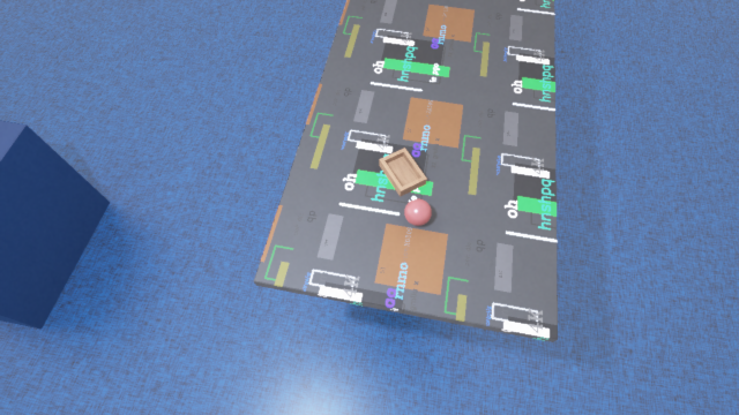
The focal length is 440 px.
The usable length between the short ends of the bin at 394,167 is 7.8 centimeters.
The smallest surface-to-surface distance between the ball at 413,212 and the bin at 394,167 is 3.6 centimeters.
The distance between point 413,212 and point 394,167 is 14.9 centimeters.
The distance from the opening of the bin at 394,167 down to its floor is 1.6 centimeters.
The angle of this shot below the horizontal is 62°.
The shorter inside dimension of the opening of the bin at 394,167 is 5.0 centimeters.
